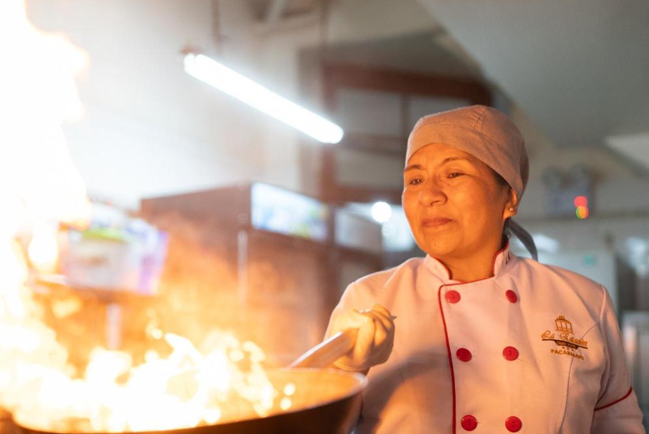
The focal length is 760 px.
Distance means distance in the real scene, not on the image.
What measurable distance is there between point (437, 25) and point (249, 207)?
7.21 feet

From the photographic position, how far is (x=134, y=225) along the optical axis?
15.7 feet

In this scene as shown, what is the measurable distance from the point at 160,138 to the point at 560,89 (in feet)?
8.88

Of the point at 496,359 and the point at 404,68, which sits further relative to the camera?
the point at 404,68

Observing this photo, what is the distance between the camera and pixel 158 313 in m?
4.64

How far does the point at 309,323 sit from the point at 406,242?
1.48m

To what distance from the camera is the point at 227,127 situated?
601 cm

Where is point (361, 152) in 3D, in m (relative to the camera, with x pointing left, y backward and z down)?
(-0.29, -6.18, -0.51)

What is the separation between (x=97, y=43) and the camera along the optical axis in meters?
4.83

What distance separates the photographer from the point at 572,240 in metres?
5.79

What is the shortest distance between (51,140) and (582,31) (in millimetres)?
2149

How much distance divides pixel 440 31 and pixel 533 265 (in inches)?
170

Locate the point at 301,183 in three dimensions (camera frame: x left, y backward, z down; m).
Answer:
(0.18, -6.18, -0.27)

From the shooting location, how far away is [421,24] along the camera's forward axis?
5.83m

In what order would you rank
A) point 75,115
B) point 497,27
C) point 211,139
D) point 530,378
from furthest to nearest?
1. point 211,139
2. point 75,115
3. point 497,27
4. point 530,378

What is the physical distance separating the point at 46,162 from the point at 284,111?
1.97 m

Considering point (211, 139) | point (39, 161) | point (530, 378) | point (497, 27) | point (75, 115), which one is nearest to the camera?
point (530, 378)

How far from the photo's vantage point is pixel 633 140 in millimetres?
4574

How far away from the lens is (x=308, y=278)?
212 inches

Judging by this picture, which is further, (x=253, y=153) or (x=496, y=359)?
(x=253, y=153)

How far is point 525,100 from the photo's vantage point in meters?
4.02

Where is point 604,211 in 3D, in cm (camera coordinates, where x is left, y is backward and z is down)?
(-206, -574, -4)

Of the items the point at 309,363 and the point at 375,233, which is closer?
the point at 309,363
